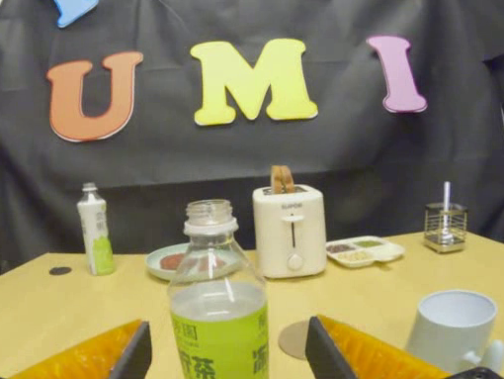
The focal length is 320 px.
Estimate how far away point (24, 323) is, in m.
0.350
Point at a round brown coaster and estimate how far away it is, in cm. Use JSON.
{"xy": [294, 339], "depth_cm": 32.4}
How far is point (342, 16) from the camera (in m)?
0.844
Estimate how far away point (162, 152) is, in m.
0.839
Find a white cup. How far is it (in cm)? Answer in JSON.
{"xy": [454, 329], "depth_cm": 16.7}
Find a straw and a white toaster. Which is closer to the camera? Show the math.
Straw: pixel (447, 196), depth ≈ 59.4 cm
White toaster: pixel (289, 230), depth ≈ 50.8 cm
Compare the depths: 50.8 < 59.4
Answer: white toaster
